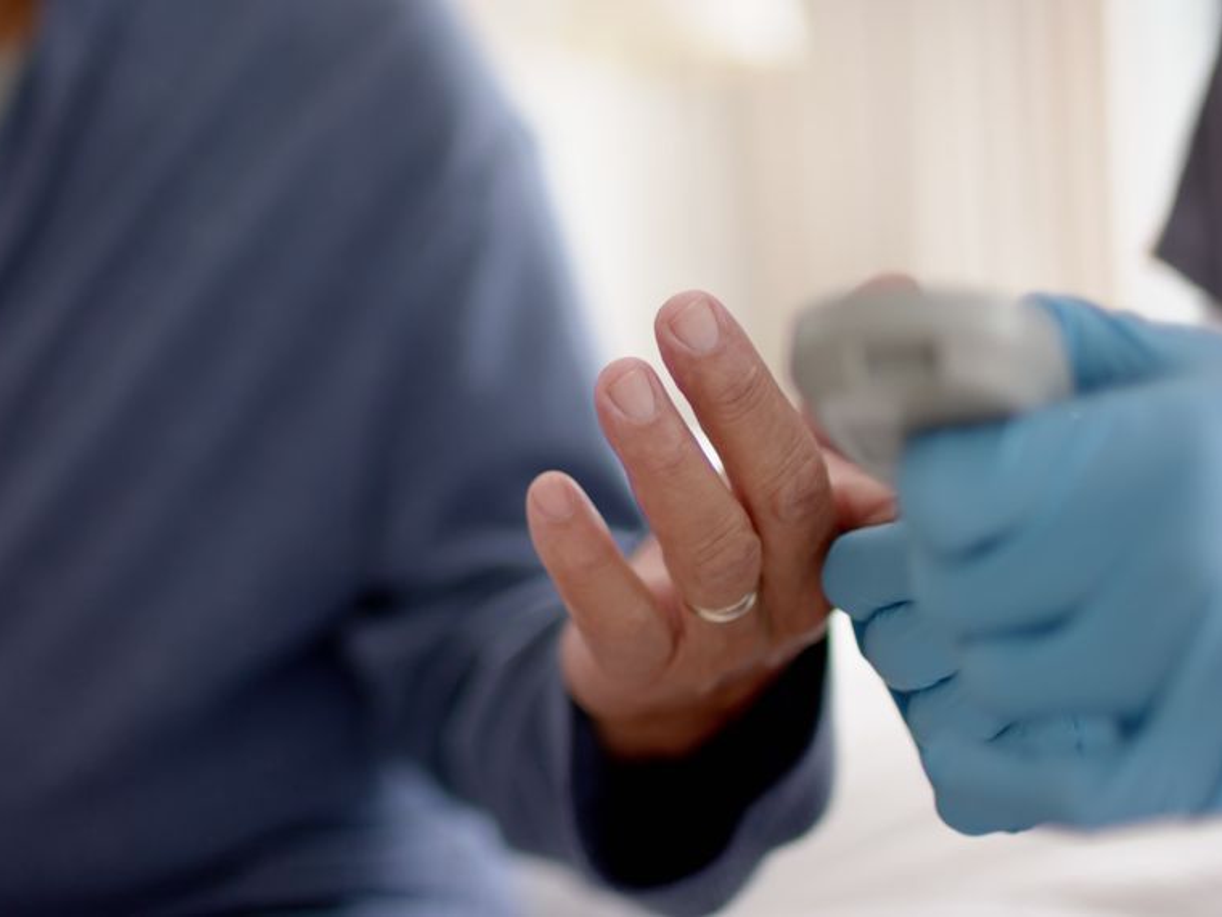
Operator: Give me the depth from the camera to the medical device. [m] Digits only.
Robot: 0.379
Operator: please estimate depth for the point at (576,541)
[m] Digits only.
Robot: 0.495
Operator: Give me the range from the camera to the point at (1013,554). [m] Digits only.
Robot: 0.392
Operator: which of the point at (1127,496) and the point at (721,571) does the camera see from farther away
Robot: point at (721,571)
